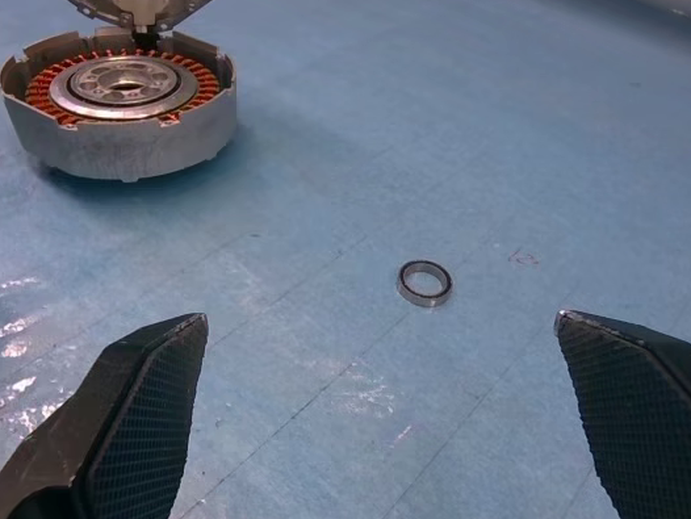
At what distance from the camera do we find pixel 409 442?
0.604ft

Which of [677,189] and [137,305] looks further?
[677,189]

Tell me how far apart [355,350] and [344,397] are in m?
0.021

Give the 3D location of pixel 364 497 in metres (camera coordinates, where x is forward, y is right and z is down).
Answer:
(0.170, 0.006, 0.079)

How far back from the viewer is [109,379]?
7.0 centimetres

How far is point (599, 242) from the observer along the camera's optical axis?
27.6cm

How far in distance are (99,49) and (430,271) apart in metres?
0.215

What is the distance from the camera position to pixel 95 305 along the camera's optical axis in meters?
0.203

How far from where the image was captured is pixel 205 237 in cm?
23.5

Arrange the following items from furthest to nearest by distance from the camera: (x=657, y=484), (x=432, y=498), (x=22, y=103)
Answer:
1. (x=22, y=103)
2. (x=432, y=498)
3. (x=657, y=484)

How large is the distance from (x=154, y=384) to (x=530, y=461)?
150mm

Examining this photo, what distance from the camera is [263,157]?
28.4 centimetres

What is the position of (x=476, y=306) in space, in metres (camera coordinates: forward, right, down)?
(0.231, 0.058, 0.021)

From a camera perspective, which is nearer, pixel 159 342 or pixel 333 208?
pixel 159 342

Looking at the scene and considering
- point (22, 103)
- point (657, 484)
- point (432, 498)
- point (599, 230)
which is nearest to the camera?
point (657, 484)

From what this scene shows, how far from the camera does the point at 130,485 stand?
67mm

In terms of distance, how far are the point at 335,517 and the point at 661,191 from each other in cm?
27.8

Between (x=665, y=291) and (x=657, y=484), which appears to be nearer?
(x=657, y=484)

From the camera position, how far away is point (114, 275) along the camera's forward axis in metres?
0.215

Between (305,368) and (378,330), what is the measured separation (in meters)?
0.035

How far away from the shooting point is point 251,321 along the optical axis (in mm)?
211

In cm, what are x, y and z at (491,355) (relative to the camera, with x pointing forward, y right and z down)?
(21.3, 6.0, 3.9)

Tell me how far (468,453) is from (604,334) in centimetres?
11.0
